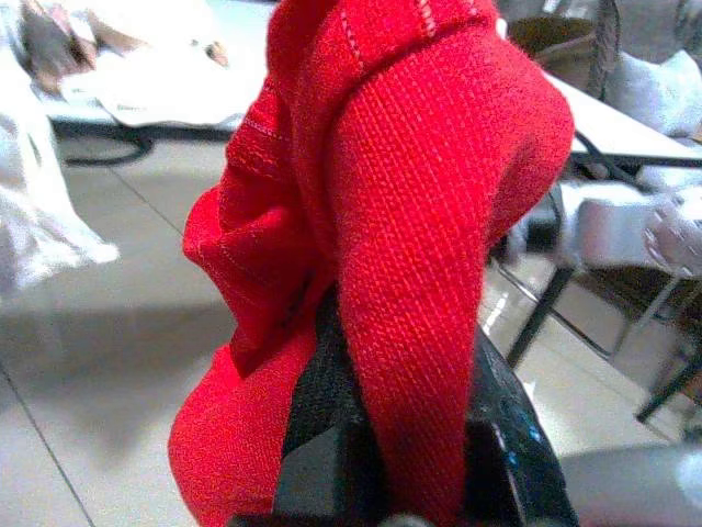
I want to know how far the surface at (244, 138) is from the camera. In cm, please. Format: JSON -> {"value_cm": 8.5}
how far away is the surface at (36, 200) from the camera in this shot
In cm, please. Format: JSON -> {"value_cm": 34.5}
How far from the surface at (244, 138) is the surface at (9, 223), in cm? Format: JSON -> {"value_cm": 39.0}
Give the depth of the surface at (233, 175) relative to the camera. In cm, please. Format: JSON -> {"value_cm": 8.9}
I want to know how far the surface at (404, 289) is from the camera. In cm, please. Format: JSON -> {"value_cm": 5.3}
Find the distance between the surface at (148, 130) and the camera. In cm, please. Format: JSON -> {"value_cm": 40.1}
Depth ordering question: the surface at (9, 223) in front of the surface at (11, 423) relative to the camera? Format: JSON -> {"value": true}
